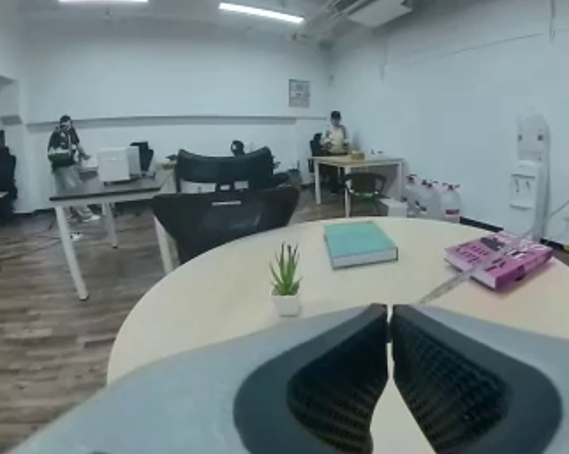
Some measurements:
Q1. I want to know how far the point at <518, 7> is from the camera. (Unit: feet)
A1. 4.5

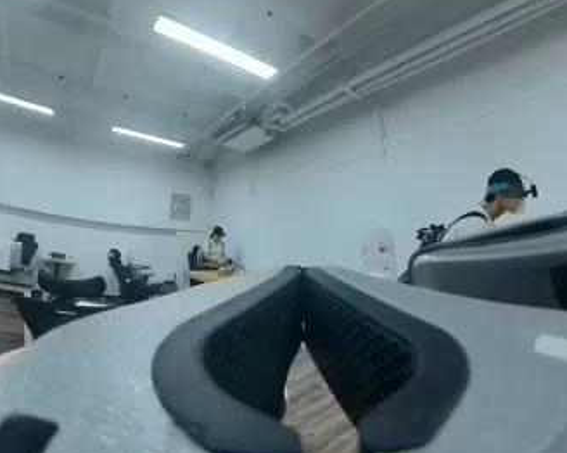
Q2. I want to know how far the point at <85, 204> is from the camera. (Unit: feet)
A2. 14.5

